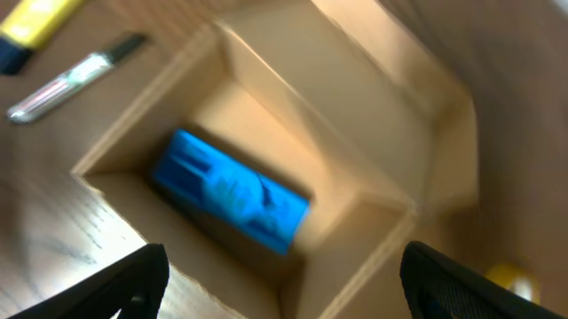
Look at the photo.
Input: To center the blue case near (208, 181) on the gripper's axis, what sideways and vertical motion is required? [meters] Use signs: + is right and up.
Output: [-0.069, -0.060]
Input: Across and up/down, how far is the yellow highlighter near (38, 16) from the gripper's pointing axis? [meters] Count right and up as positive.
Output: [-0.222, 0.081]
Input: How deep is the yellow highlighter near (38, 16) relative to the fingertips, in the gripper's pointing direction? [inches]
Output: 8.5
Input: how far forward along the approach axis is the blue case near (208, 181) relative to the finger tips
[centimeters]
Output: 16.3
